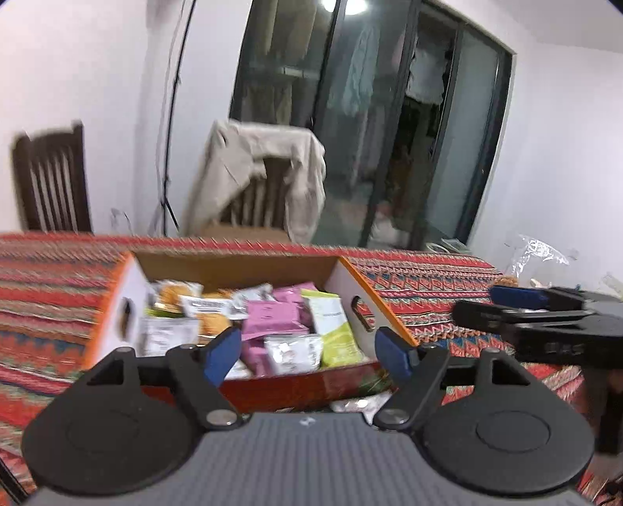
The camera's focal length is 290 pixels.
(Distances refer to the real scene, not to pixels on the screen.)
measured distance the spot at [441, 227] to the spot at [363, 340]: 8.2 ft
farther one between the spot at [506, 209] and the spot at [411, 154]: The spot at [411, 154]
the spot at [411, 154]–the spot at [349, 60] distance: 4.6 ft
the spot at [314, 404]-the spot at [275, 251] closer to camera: The spot at [314, 404]
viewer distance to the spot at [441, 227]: 8.4 ft
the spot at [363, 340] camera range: 1.2 ft
